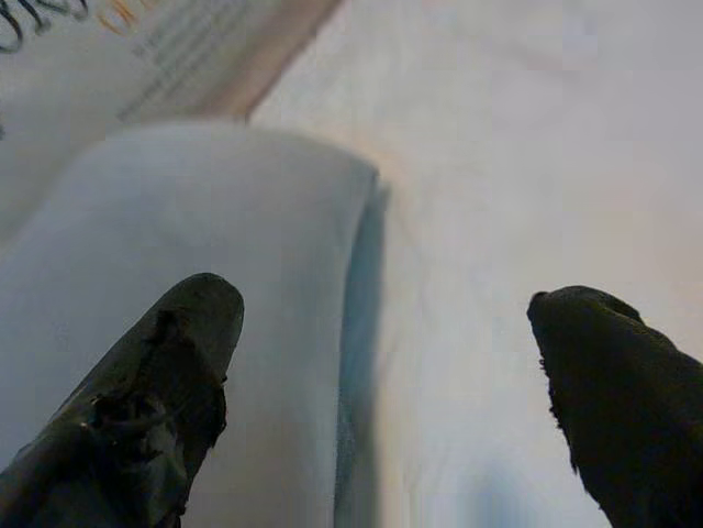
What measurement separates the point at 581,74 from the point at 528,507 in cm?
34.7

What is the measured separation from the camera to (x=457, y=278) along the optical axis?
0.304 m

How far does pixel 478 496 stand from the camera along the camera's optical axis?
21.4 centimetres

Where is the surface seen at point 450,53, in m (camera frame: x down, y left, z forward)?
(-0.243, -0.119, 0.520)

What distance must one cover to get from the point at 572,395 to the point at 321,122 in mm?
526

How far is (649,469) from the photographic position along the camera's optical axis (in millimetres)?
65

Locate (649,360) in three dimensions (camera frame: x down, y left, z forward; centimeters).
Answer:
(1.6, -4.7, 7.0)

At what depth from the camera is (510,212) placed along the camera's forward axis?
0.319 metres

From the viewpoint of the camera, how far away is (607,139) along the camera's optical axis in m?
0.320

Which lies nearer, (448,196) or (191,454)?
(191,454)

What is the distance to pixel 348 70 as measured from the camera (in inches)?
24.81

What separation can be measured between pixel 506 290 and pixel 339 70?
484 mm

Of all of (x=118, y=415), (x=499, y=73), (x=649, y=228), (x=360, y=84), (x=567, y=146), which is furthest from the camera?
(x=360, y=84)

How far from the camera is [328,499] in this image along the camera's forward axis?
235 mm

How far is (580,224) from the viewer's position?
284mm

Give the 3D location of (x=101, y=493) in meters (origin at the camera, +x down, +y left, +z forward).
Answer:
(0.030, 0.032, 0.057)

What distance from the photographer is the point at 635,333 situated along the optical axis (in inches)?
3.02

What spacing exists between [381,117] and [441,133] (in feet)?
0.323

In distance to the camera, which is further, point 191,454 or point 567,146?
point 567,146

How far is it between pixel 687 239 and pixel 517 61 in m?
0.271

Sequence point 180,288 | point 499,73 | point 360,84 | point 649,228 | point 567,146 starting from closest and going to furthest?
1. point 180,288
2. point 649,228
3. point 567,146
4. point 499,73
5. point 360,84

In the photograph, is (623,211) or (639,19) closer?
(623,211)

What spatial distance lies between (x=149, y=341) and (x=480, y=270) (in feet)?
0.844
